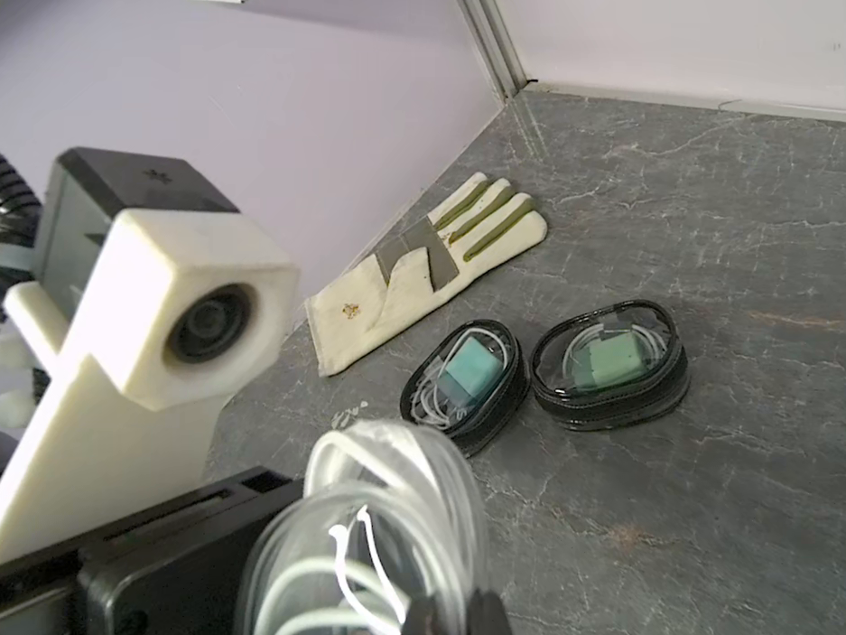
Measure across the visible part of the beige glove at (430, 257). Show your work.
Actual span ≈ 25.6 cm
Opposite edges: (312, 334), (528, 194)
Span in the image = √((528 - 312)² + (334 - 194)²) = 257 px
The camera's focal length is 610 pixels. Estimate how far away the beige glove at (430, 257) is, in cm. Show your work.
Distance = focal length × actual span / span in the image = 610 × 25.6 / 257 = 60.8 cm
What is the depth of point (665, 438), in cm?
39.3
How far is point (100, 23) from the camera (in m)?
0.529
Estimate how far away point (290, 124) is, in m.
0.648
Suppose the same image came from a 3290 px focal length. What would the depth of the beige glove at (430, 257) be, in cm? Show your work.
Distance = focal length × actual span / span in the image = 3290 × 25.6 / 257 = 327.7 cm
